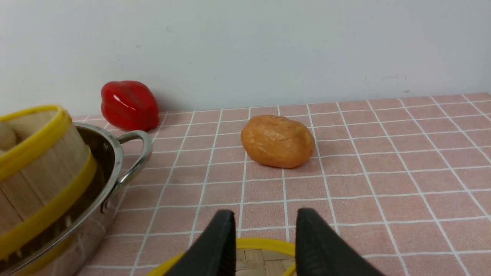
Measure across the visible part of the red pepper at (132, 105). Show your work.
Real span ≈ 7.7 cm
Edge pixels: (101, 105), (157, 105)
Span in pixels = 157 - 101 = 56 px
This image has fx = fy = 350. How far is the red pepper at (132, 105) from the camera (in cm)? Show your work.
Depth = focal length * real span / span in pixels = 350 * 7.7 / 56 = 48.1 cm
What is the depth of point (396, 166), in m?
0.376
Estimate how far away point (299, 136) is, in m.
0.369
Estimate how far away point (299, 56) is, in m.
0.502
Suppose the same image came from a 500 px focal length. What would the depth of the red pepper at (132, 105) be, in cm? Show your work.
Depth = focal length * real span / span in pixels = 500 * 7.7 / 56 = 68.8 cm
